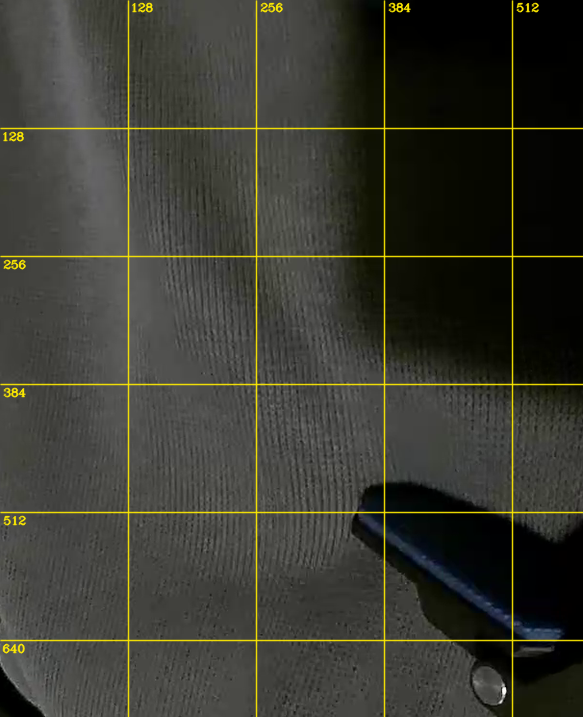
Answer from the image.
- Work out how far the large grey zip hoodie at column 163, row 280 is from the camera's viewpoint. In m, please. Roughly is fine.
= 0.11
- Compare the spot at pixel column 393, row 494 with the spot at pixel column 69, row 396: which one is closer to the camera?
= spot at pixel column 393, row 494
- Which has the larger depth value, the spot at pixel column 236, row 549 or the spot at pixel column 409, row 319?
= spot at pixel column 236, row 549
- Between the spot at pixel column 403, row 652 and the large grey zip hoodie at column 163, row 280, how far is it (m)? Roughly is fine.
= 0.09
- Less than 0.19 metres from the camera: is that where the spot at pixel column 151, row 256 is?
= Yes.
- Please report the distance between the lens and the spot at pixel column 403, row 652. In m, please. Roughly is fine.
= 0.11
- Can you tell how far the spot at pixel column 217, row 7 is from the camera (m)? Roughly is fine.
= 0.11
